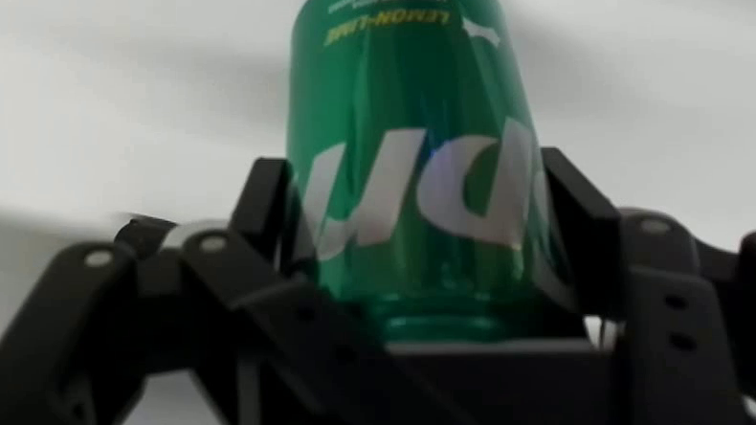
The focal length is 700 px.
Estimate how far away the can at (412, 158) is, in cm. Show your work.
Actual size ≈ 5.2 cm
Edge pixels: (291, 186), (534, 131)
Apparent size = √((534 − 291)² + (186 − 131)²) = 249 px
Depth = focal length × actual size / apparent size = 700 × 5.2 / 249 = 14.6 cm
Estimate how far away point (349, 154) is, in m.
0.14
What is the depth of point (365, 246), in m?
0.13
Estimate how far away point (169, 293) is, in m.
0.11
